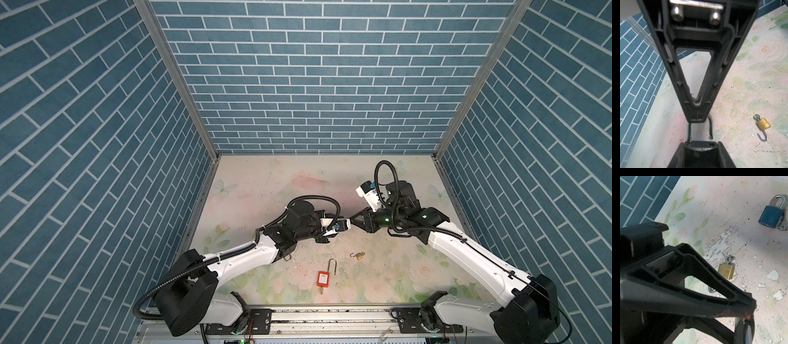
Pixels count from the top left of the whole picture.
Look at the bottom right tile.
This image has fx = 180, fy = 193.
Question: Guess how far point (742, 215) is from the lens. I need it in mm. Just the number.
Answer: 396

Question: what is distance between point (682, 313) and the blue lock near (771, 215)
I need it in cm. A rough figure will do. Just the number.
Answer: 28

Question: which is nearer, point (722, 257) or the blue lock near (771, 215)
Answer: blue lock near (771, 215)

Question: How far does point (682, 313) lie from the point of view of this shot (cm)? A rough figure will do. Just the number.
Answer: 11

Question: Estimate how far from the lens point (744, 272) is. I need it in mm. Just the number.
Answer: 345

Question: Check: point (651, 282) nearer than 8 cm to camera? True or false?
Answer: false

